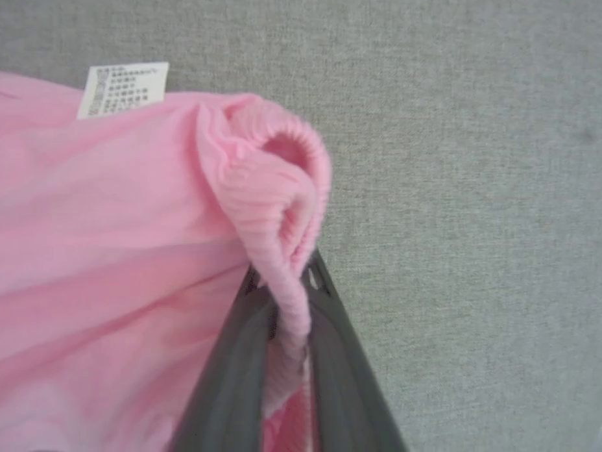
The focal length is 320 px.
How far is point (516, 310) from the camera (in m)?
0.148
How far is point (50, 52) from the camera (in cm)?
11.1
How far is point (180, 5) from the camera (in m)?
0.116
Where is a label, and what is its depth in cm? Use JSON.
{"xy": [122, 88], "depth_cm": 11.1}
